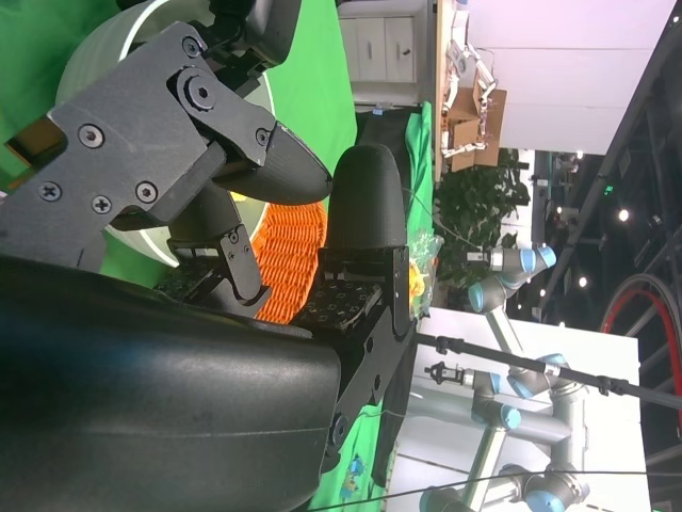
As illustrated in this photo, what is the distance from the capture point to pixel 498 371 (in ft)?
5.763

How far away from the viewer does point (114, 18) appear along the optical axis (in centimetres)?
27.4

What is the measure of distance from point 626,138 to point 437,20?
350.6 centimetres

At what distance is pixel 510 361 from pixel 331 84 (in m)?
0.690

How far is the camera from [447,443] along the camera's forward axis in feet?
5.813

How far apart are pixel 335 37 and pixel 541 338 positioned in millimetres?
1638

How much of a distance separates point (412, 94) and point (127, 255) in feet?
6.626

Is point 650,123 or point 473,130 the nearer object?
point 473,130

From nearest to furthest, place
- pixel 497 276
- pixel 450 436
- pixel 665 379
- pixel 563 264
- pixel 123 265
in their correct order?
pixel 123 265 → pixel 497 276 → pixel 450 436 → pixel 665 379 → pixel 563 264

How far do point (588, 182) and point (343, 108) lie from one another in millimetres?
4649

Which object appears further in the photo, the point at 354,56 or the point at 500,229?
the point at 500,229

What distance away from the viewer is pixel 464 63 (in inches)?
79.56

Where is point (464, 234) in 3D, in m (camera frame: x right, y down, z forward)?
(1.163, -0.203, 4.105)

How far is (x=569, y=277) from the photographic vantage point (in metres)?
5.017

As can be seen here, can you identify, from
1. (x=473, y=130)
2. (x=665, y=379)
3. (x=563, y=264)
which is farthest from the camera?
(x=563, y=264)

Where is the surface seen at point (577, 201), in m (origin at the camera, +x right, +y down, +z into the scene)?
(2.635, -0.613, 4.706)

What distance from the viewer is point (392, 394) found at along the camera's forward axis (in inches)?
47.96

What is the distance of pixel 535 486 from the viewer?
56.65 inches

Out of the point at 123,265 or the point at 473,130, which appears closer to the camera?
the point at 123,265

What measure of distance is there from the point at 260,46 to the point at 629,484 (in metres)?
2.029

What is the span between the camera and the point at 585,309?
497.3cm

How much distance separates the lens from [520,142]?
2481mm

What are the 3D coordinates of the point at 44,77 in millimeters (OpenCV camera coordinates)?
(-210, -123, 284)
